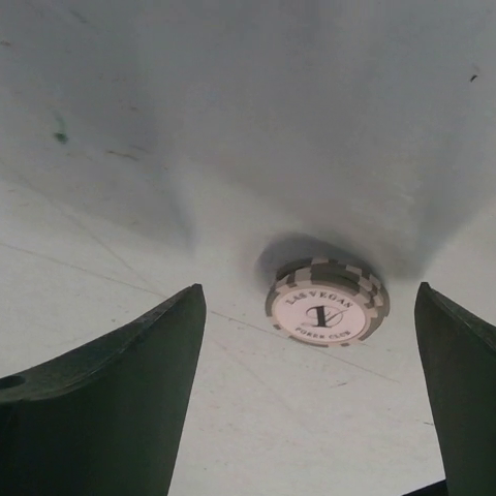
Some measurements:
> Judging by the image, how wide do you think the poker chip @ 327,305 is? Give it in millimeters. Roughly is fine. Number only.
42
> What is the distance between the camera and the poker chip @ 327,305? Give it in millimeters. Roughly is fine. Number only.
153
